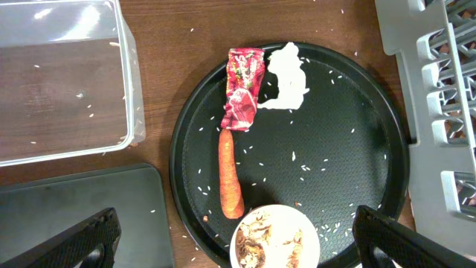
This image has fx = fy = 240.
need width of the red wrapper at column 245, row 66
About 0.047 m

